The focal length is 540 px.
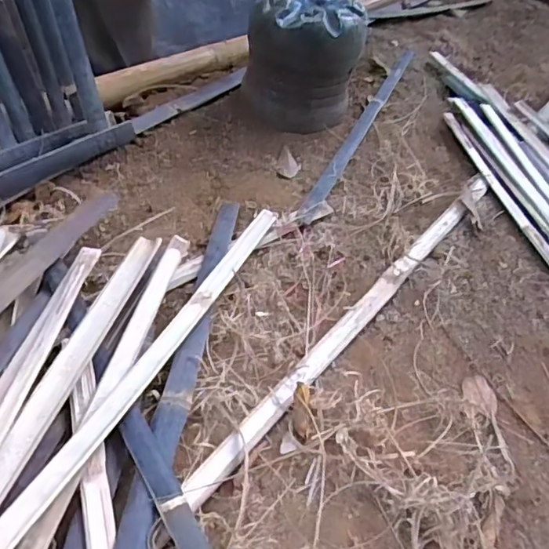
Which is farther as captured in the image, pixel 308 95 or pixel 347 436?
pixel 308 95

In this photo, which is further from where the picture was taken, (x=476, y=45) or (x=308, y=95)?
(x=476, y=45)

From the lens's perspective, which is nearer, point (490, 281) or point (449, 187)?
point (490, 281)

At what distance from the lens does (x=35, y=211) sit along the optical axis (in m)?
0.934

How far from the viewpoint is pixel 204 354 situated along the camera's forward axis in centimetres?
76.7

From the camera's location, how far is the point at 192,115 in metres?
1.172

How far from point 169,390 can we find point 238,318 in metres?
0.163

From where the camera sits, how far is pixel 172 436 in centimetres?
65.4

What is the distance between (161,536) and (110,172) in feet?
2.206

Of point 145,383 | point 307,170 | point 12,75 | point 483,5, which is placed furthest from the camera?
point 483,5

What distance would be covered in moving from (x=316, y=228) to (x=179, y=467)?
499 mm

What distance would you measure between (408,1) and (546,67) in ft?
1.642

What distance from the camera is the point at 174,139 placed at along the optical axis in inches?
44.02

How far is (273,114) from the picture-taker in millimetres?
1149

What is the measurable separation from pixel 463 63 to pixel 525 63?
0.778ft

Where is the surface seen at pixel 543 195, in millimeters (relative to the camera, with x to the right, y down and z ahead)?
(548, -160, 1108)

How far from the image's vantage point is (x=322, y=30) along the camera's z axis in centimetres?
103.8

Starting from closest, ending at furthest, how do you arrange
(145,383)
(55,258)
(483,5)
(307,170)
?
(145,383), (55,258), (307,170), (483,5)

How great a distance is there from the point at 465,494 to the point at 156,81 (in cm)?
102.3

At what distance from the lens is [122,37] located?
1.332 meters

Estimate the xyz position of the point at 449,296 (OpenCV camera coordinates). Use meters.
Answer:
(0.292, 0.036, 0.913)

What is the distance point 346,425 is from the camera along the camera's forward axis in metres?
0.696

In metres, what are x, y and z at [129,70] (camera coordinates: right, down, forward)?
(-0.311, -0.435, 1.164)
